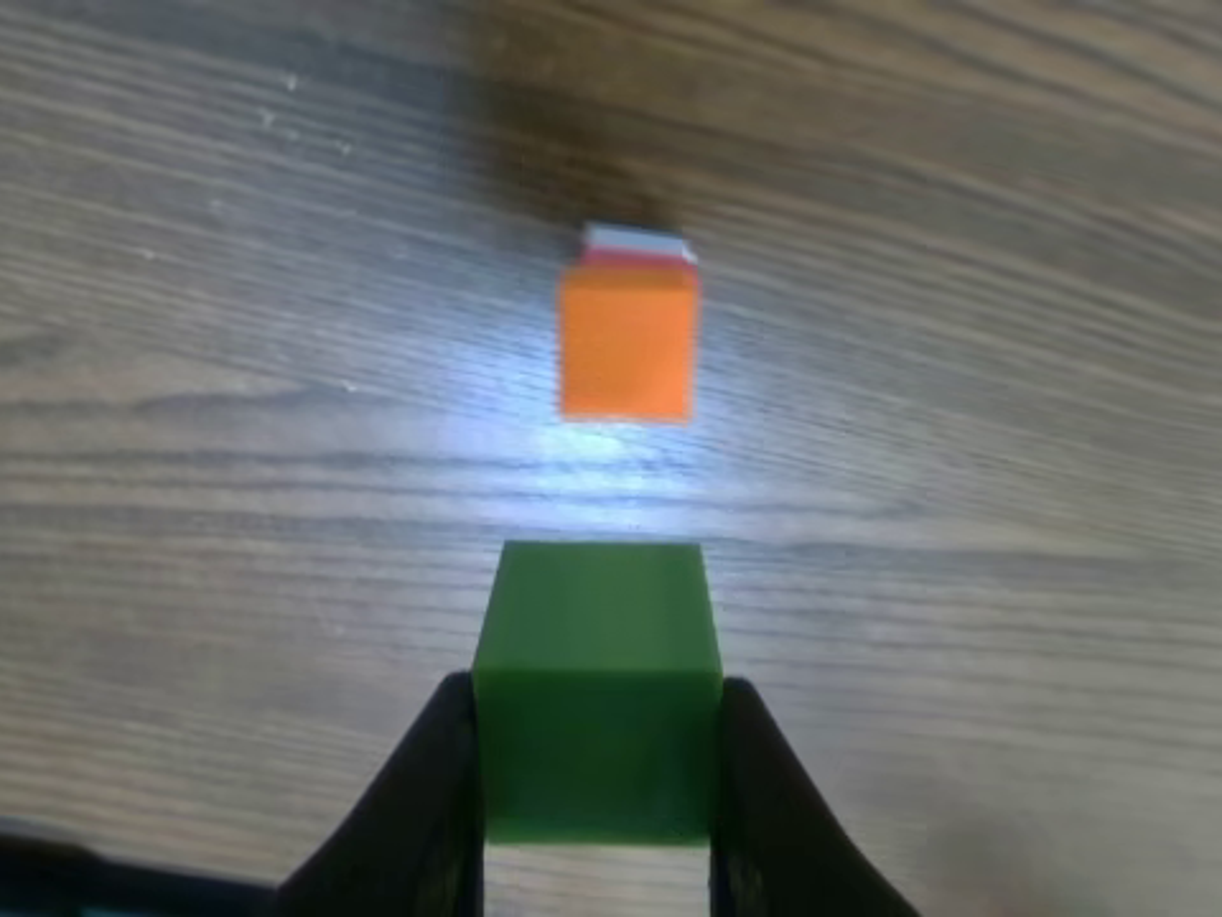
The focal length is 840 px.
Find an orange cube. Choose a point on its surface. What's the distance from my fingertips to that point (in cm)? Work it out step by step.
Where the fingertips would meet: pixel (599, 724), depth ≈ 9.9 cm
Orange cube: pixel (627, 345), depth ≈ 15.7 cm
Ahead = object depth - fingertip depth = 15.7 - 9.9 = 5.8 cm
Right of the fingertips ≈ 0.5 cm
Down from the fingertips ≈ -5.3 cm
Straight-line distance = sqrt(ahead^2 + right^2 + down^2) = sqrt(5.8^2 + 0.5^2 + (-5.3)^2) = 7.9 cm
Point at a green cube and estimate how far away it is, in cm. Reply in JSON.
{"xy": [596, 686], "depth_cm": 8.6}
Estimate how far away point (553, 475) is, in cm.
24.9
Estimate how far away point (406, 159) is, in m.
0.217
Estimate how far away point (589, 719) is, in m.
0.088
